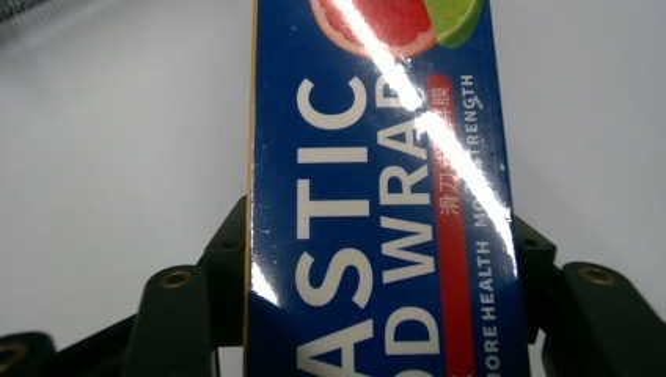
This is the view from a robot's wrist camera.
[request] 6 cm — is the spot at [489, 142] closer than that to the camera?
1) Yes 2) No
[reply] 2
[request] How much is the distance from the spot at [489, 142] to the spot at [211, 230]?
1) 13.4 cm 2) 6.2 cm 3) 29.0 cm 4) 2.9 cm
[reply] 1
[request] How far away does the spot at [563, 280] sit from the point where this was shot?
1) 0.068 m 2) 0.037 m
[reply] 1
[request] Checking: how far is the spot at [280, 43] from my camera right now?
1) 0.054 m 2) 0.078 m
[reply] 2
